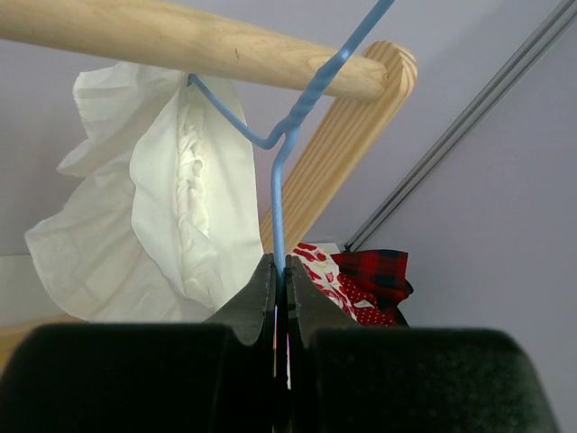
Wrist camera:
Prompt: What distance is there between point (x=349, y=280) and point (x=38, y=203)? Give it in inches. Number only.
Response: 22.6

Prompt: Estimate how far from the lens point (x=396, y=155) is. Give it in inches. Number only.
Response: 30.9

Prompt: Locate a wooden rail with one point.
Response: (x=180, y=41)

